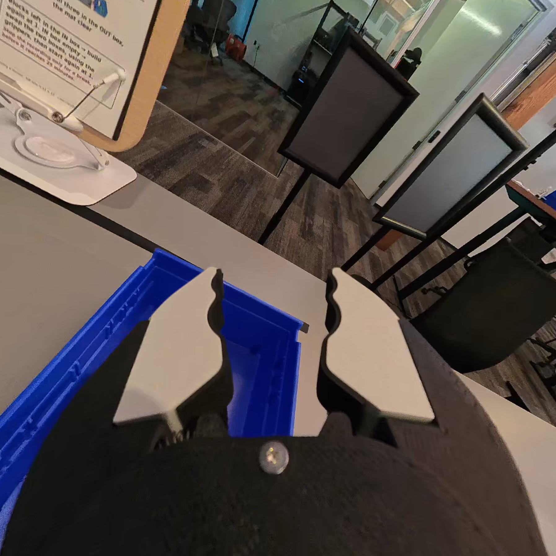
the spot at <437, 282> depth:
323cm
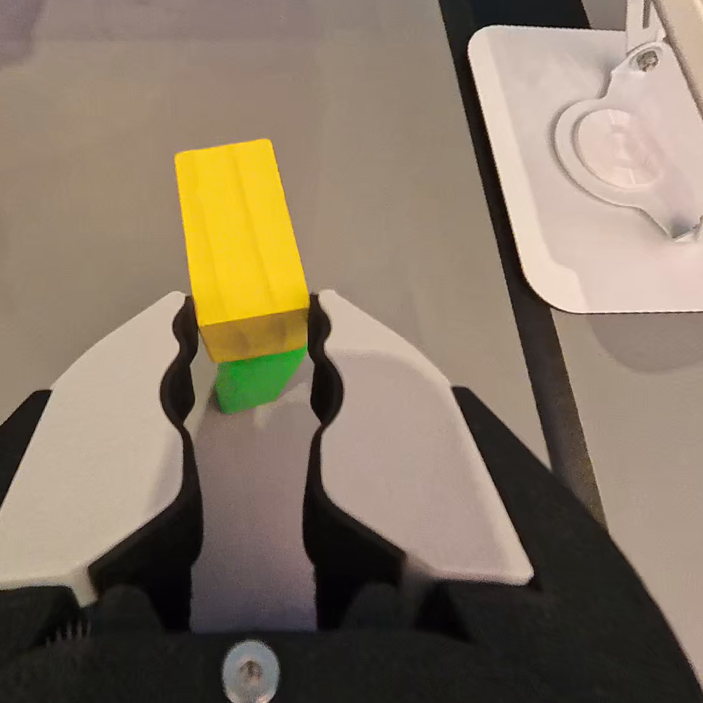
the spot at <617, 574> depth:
7cm
